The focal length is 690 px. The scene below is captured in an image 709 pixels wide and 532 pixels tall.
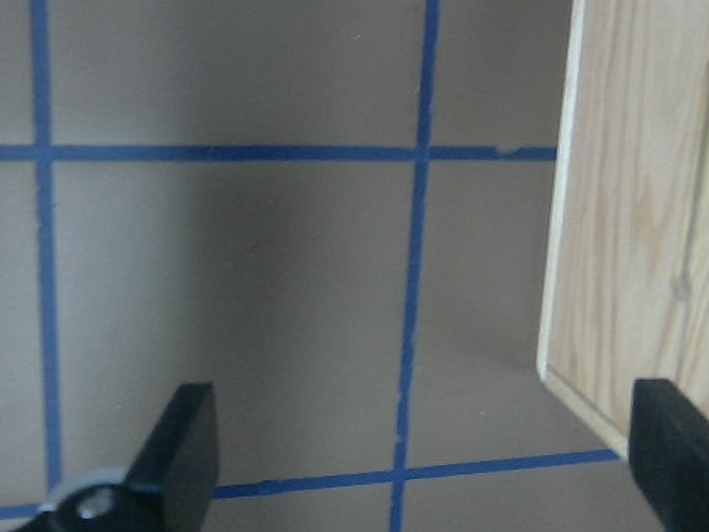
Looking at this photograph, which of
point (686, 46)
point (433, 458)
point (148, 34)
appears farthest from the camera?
point (433, 458)

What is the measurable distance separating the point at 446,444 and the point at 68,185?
0.32 meters

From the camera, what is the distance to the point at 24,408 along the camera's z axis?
0.46 meters

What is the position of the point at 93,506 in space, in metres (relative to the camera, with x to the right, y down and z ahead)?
(-0.037, 0.034, 0.101)

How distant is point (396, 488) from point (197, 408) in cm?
42.0

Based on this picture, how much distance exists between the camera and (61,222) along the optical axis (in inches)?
17.04

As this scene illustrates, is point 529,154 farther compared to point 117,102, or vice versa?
point 529,154

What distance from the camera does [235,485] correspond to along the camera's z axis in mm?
501

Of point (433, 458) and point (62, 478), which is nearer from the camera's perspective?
point (62, 478)

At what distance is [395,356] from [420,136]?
15.7 cm

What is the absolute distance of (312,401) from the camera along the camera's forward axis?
495mm

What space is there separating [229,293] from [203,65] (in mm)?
148

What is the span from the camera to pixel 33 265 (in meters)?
0.44

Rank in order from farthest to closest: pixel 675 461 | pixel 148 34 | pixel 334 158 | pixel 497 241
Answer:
pixel 497 241
pixel 334 158
pixel 148 34
pixel 675 461

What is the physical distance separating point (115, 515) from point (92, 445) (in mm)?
409

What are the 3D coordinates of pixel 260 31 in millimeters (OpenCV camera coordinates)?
(-58, -145, 423)

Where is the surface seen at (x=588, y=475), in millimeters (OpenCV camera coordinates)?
(187, 166, 555)

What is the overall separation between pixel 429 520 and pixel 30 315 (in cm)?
32.3

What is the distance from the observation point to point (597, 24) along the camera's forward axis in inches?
16.71

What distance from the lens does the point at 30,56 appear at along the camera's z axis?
0.41 metres

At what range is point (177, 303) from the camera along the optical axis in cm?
45.9

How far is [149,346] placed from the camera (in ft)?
1.52

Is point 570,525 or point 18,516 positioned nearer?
point 18,516
